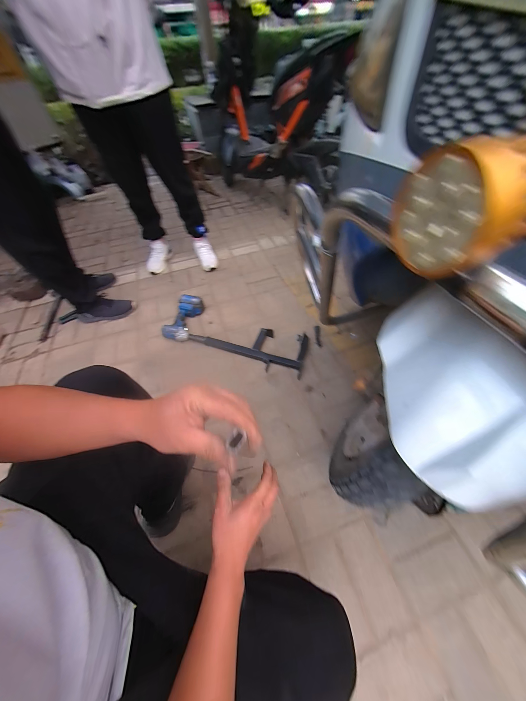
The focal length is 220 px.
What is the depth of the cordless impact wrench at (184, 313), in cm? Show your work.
Edges: (195, 296), (171, 340)
Physical size across the view ≈ 23.7 cm
Apparent size = sqrt((195 - 171)^2 + (340 - 296)^2) = 50 px
Distance = focal length * physical size / apparent size = 220 * 23.7 / 50 = 104.3 cm
